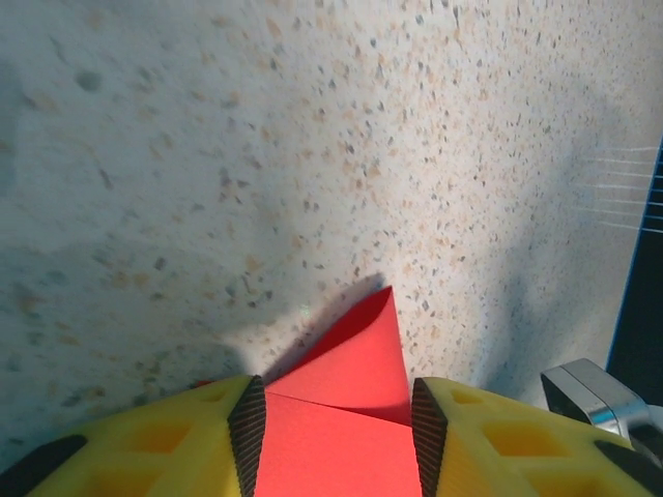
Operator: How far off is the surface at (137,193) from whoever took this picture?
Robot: Approx. 2.7 inches.
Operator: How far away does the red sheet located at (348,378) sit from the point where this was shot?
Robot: Approx. 4.6 inches.
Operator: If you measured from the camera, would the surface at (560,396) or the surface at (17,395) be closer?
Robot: The surface at (17,395).
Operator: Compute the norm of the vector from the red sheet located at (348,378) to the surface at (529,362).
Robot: Approx. 7.8 inches.
